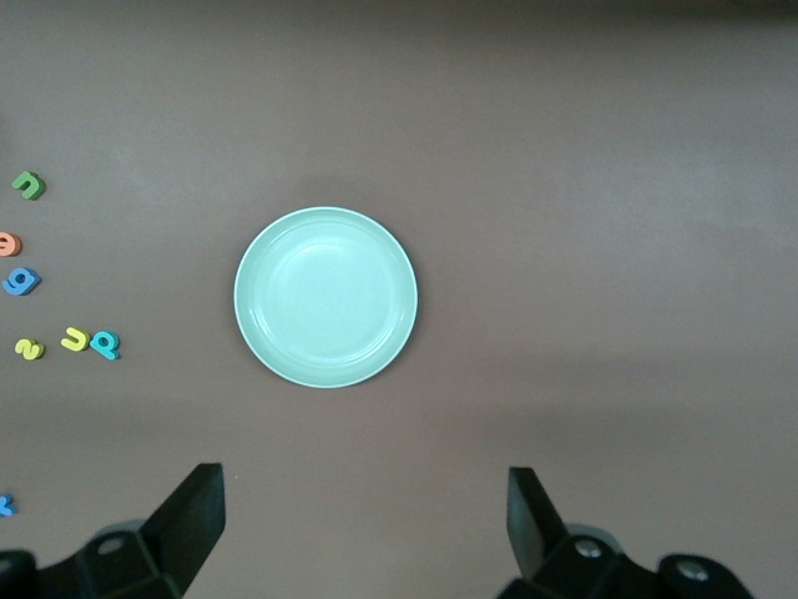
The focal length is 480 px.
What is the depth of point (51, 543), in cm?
57.3
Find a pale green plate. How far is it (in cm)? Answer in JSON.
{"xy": [326, 300], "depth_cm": 54.6}
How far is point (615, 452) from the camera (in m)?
0.581
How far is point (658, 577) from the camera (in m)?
0.101
